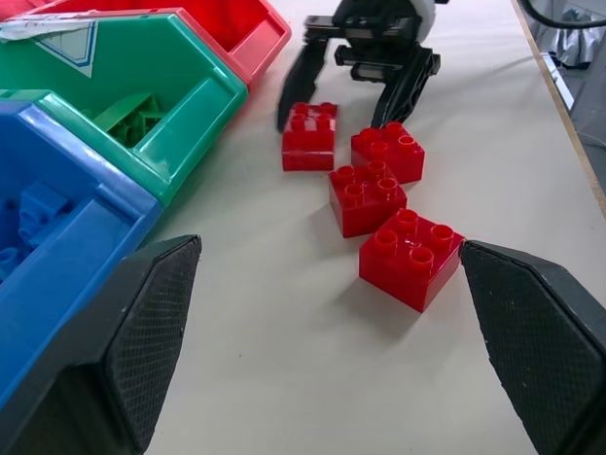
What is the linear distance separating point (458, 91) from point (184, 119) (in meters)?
0.211

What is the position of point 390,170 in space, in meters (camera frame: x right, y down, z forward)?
(0.047, -0.031, 0.207)

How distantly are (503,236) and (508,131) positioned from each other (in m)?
0.101

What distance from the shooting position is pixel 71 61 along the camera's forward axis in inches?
10.39

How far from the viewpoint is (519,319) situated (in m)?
0.077

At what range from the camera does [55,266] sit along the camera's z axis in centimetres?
14.0

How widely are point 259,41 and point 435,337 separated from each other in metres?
0.244

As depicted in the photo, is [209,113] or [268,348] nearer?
[268,348]

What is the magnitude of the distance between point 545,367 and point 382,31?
0.749 feet

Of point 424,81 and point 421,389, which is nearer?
point 421,389

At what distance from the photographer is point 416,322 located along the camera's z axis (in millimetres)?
162

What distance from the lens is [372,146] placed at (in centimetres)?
21.9

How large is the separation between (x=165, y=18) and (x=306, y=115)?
0.106m

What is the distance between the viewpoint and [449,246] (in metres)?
0.162

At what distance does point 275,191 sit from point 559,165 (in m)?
0.170

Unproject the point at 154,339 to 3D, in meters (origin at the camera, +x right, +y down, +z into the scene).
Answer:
(-0.027, 0.020, 0.069)

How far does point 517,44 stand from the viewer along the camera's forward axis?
13.66 inches

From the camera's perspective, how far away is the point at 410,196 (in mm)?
219

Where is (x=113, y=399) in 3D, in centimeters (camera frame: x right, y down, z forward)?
(-2.9, 2.6, 5.8)

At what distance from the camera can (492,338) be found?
0.087 metres

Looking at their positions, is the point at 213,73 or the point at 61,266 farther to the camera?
the point at 213,73
